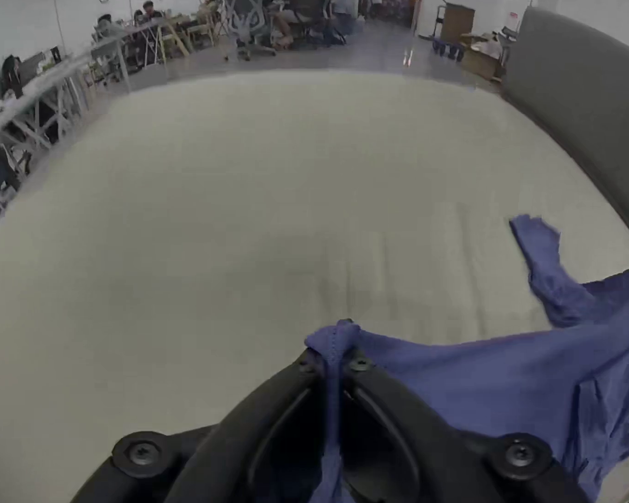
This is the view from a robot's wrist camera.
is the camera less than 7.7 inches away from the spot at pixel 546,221 no
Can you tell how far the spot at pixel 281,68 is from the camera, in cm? I'd say 251.5 centimeters.
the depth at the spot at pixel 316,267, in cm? The depth is 36.9 centimeters.
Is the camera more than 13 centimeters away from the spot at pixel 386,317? yes
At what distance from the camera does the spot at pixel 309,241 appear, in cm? 39.6 centimeters.
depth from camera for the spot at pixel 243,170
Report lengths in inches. 19.6 inches, roughly.
